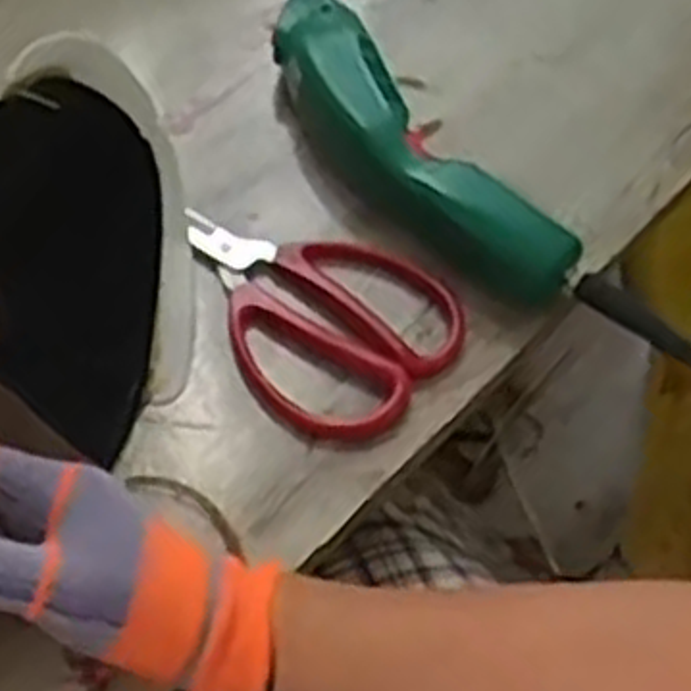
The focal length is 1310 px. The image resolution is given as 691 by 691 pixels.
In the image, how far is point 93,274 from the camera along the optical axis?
1.797 ft

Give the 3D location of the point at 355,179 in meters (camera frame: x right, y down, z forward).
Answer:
(0.004, -0.080, 0.637)

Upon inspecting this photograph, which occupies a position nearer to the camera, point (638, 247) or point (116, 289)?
point (116, 289)

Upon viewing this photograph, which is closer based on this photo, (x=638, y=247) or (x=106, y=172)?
(x=106, y=172)

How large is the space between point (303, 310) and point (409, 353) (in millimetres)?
57

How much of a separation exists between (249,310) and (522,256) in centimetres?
12.7

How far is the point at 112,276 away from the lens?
1.836 ft

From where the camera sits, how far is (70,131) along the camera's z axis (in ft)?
1.73

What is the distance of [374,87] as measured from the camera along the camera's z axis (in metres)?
0.64

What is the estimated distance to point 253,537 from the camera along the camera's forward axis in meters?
0.54

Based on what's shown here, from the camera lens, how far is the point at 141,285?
22.97 inches

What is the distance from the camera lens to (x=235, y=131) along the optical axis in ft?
2.24

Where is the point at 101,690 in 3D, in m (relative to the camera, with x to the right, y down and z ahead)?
(-0.095, 0.133, 0.505)

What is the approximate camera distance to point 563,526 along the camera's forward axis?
1.13 metres

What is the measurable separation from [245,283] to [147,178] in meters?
0.07

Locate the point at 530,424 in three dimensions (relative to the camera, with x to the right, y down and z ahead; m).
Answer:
(0.160, 0.068, 1.157)

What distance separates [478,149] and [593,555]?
1.762ft

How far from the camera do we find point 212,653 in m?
0.47

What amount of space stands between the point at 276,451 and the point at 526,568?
1.921 feet

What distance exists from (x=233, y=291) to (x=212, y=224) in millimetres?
40
